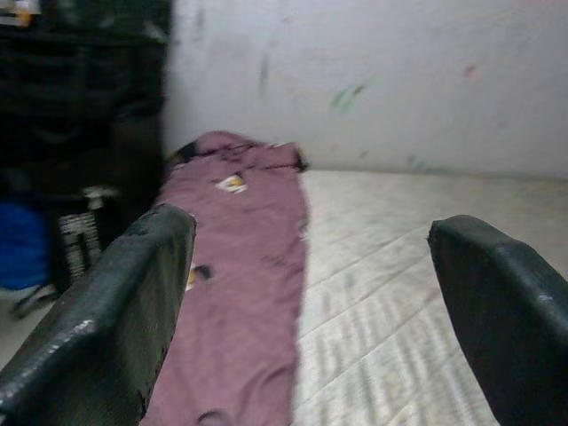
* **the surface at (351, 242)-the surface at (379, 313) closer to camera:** The surface at (379, 313).
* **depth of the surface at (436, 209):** 1124 mm.
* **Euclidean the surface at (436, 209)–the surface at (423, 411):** 730 mm.
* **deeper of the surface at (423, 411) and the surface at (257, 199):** The surface at (257, 199).
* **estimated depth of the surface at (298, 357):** 560 mm.
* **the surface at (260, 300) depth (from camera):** 668 mm.
